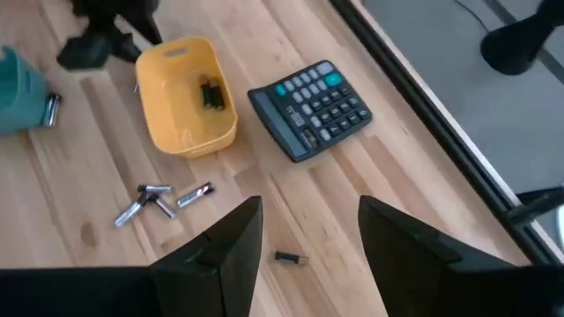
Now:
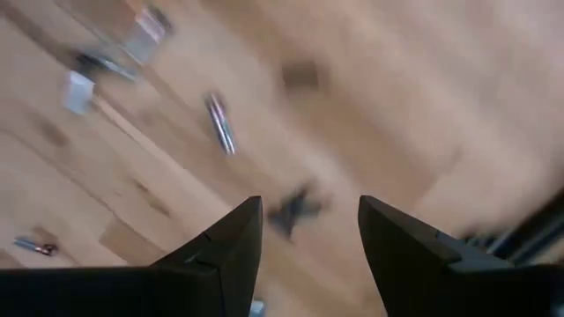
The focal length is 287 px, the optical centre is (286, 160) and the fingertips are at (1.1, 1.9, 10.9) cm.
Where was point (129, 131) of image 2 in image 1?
[147, 252]
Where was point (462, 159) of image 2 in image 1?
out of view
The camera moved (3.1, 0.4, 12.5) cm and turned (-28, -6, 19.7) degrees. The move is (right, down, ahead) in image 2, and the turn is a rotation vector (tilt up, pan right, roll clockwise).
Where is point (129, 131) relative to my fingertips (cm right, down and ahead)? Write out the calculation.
In image 1: (147, 252)
Lens distortion: small
With the camera's turn undone = (147, 252) rotated by (28, 6, -19.7) degrees = (202, 143)
Disparity in x = 202 - 129 = 73 px
Pixels from centre = 202 - 286 = -84 px
Depth = (focal length * move right - pixels from centre * move ahead) / disparity = (287 * 3.1 - (-84) * 12.5) / 73 = (889.7 - (-1050)) / 73 = 1939.7 / 73 = 26.6 cm
Right of the camera = (x - centre x) * depth / focal length = (129 - 286) * 26.6 / 287 = -14.6 cm
Down from the camera = (y - centre y) * depth / focal length = (131 - 160) * 26.6 / 287 = -2.7 cm
Offset = (right, down, depth) - fingertips = (-14.6, -2.7, 26.6) - (1.1, 1.9, 10.9) = (-15.7, -4.6, 15.7) cm
Between the fingers? no
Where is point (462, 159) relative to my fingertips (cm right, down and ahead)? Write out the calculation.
In image 1: out of view, so can't triangulate
Depth by eye: about 25.3 cm
Right of the camera: about 15.7 cm
Down from the camera: about 0.0 cm
Offset = (right, down, depth) - fingertips = (15.7, 0.0, 25.3) - (1.1, 1.9, 10.9) = (14.6, -1.9, 14.4) cm
Between the fingers? no
